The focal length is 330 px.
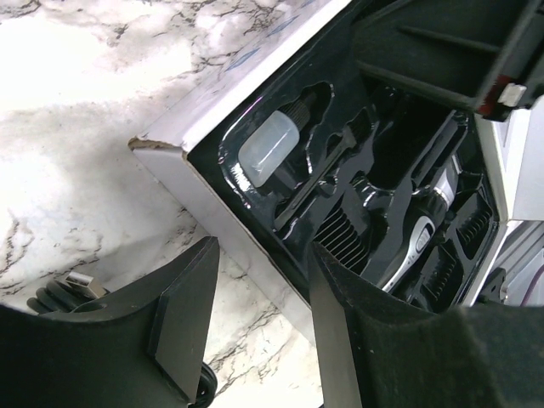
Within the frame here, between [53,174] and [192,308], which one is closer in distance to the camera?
[192,308]

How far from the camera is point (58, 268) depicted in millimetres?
145

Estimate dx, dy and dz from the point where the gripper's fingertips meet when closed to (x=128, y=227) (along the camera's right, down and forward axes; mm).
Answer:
(-64, -9, 12)

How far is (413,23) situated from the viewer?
155mm

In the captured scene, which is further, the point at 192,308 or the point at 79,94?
the point at 79,94

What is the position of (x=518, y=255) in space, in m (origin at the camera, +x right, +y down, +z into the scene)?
(0.409, 0.079, 0.550)

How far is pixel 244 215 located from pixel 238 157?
2.3cm

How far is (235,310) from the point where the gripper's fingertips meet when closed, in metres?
0.077

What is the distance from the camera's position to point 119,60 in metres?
0.148

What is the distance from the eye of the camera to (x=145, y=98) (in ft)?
0.515

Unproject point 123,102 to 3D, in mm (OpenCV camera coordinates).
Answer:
(-69, -48, 151)

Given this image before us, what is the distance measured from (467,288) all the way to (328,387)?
0.252 m

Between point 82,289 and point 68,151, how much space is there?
5.8cm

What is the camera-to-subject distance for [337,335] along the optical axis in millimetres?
78

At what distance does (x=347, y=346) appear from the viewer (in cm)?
6.7

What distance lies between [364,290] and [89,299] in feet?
0.355

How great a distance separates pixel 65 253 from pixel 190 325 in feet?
0.261

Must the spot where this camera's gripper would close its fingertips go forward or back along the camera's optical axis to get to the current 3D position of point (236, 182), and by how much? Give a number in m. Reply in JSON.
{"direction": "back", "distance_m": 0.020}

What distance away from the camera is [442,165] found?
24.0cm

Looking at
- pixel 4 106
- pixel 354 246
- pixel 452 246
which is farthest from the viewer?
pixel 452 246

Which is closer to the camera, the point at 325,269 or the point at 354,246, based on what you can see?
the point at 325,269

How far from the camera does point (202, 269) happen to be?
0.120 meters

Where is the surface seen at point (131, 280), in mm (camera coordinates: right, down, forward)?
(-72, 36, 166)

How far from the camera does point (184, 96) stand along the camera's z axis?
0.168m

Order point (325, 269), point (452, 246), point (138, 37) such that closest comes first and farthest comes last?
point (325, 269) < point (138, 37) < point (452, 246)

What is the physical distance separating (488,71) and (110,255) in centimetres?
19.0

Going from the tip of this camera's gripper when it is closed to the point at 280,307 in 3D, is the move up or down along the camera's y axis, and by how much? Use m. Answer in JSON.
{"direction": "down", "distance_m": 0.049}
